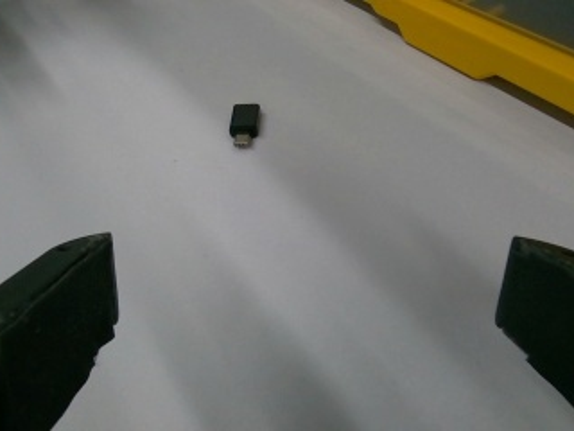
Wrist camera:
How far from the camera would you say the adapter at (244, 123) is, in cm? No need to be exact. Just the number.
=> 20
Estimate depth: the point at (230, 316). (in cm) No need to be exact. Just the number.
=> 15
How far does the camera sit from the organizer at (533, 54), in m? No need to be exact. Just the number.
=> 0.19
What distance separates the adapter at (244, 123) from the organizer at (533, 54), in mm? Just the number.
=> 140
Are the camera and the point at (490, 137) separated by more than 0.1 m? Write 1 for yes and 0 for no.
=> 1
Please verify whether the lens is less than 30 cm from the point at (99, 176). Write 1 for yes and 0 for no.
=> 1
